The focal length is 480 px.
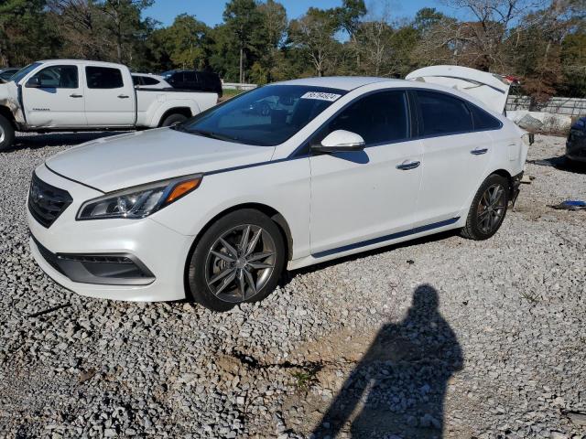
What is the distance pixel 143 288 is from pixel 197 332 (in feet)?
1.56

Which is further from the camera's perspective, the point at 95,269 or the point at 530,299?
the point at 530,299

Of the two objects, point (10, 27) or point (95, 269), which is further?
point (10, 27)

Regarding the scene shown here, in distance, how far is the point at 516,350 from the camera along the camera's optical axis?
3.30 m

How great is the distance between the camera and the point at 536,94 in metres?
27.4

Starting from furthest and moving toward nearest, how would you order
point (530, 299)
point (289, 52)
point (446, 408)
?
point (289, 52) > point (530, 299) > point (446, 408)

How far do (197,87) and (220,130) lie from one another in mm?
21287

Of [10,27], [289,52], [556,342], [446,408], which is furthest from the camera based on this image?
[289,52]

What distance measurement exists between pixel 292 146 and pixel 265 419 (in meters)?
1.92

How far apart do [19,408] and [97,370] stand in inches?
17.3

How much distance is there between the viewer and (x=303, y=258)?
378 cm

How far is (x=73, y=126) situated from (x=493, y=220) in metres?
8.77

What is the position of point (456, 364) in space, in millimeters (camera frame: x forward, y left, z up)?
(3125, -1060, -941)

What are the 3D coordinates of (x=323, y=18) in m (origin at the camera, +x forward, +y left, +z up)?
(57.75, -3.68, 24.08)

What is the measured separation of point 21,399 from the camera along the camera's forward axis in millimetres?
2576

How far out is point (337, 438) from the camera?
243 centimetres

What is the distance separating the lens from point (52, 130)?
10.2 meters

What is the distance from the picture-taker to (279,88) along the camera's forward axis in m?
4.55

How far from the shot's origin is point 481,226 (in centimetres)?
522

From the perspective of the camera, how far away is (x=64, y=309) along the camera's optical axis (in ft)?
11.3

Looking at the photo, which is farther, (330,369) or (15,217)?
(15,217)

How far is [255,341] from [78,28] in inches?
1370

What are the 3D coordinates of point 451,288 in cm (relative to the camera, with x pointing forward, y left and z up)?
(419, -138, -60)
